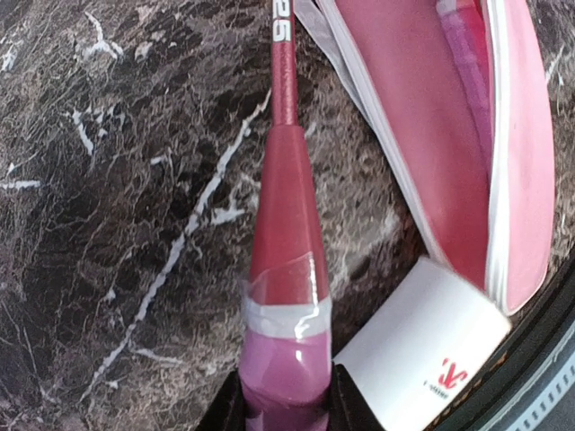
**Estimate the camera's range to the spot at (389, 362). I need it in metres.**
0.125 m

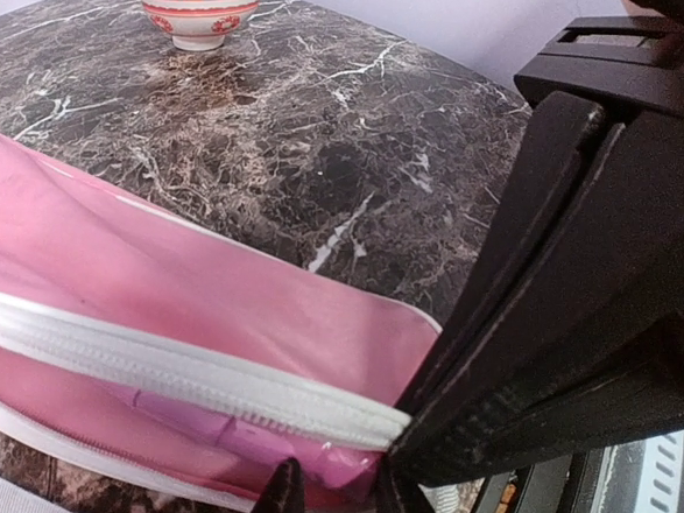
**Estimate the camera's range to the spot at (194, 227). I need it in metres.**
0.167 m

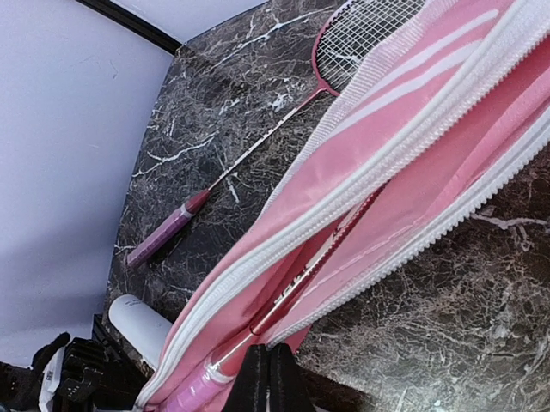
**Estimate the camera's range to the spot at (153, 286). I need it in metres.**
0.454 m

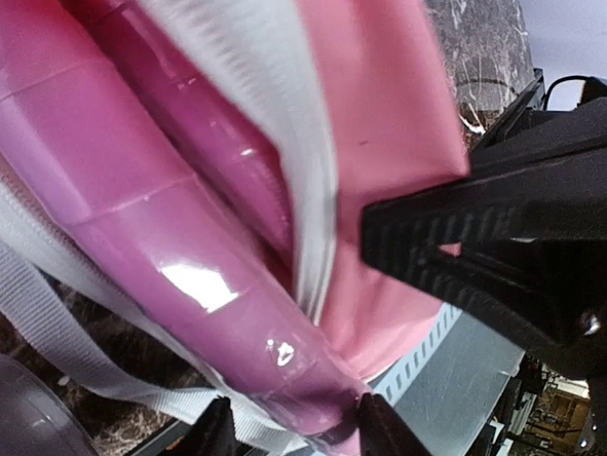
**Estimate the camera's range to the spot at (418, 220). I need it in metres.**
0.072 m

